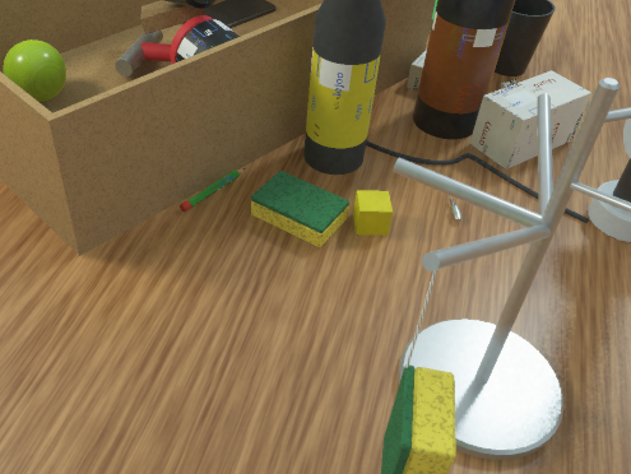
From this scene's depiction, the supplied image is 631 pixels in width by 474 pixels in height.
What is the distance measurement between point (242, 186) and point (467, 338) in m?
0.319

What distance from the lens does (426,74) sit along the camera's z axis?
0.873m

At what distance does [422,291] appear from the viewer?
69.9cm

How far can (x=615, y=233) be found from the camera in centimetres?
77.6

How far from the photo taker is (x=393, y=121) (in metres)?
0.926

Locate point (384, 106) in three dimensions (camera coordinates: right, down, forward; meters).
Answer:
(0.096, -0.184, 0.953)

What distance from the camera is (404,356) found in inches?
24.39

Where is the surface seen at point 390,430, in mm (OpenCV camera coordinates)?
(49, 128, 450)

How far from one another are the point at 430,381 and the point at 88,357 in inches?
13.17

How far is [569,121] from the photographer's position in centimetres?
88.5

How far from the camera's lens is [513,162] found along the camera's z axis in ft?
2.832

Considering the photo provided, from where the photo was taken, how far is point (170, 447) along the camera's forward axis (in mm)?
545

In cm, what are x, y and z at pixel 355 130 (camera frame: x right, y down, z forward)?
(4.6, -12.5, 79.1)

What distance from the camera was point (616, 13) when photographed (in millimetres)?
1231
